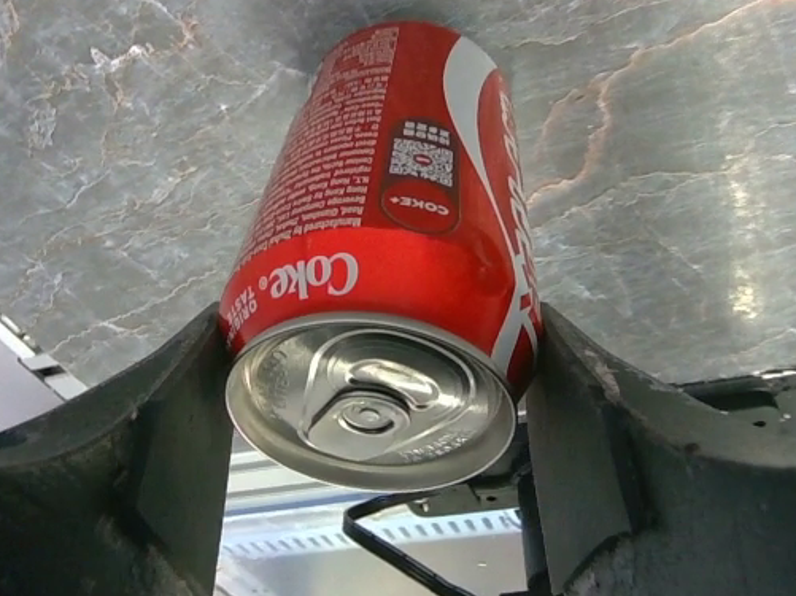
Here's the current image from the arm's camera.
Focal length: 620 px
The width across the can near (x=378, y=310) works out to 6 cm.
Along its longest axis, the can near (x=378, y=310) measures 11 cm.
